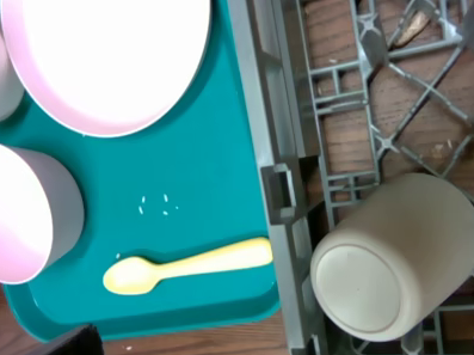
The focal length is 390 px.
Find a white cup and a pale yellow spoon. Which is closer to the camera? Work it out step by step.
White cup: at (400, 253), depth ≈ 16.3 cm
Pale yellow spoon: at (135, 275), depth ≈ 33.1 cm
Compare the depths: 16.3 < 33.1
Answer: white cup
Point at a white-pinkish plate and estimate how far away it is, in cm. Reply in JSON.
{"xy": [105, 46], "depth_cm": 30.9}
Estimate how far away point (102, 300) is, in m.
0.364
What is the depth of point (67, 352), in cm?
8.0
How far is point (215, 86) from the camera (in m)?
0.292
